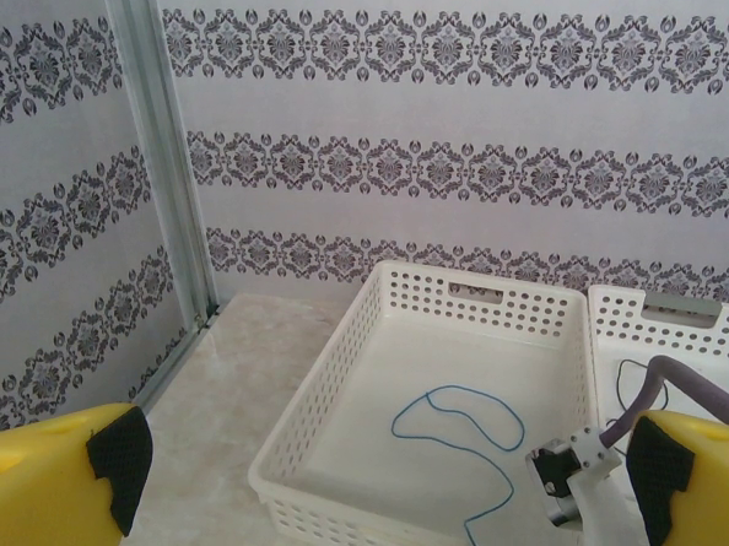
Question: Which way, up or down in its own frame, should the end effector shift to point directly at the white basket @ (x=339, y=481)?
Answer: down

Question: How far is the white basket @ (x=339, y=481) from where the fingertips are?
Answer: 39 centimeters

